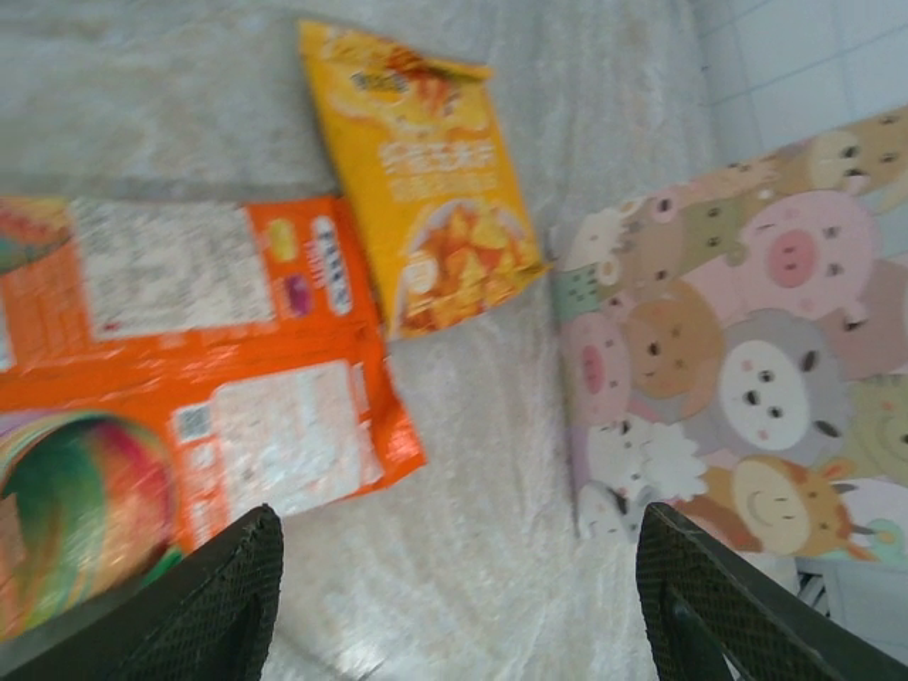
> State the lateral offset of the yellow packet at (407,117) with respect to the gripper tips.
left 2.5cm
> The yellow packet: how far in front of the fingers, along the direction the hand points?
approx. 23.0cm
> tell me up or down in the wrist image to point at the yellow packet
up
